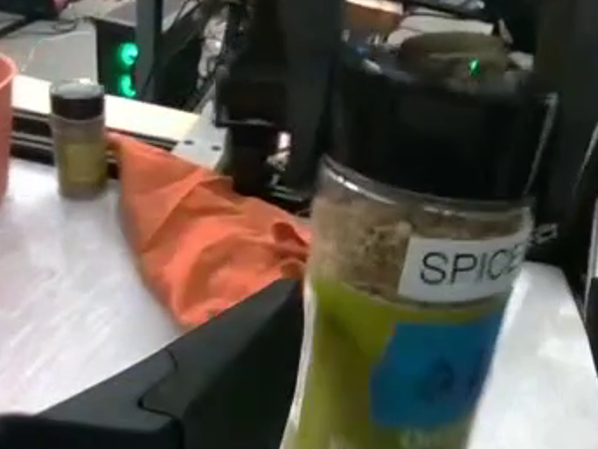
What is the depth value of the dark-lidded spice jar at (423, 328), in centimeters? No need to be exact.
around 11 centimeters
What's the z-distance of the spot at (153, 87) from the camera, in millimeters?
around 1868 millimeters
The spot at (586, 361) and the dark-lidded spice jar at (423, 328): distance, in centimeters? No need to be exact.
around 45 centimeters
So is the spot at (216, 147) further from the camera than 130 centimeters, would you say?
no
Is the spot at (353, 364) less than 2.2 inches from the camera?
no
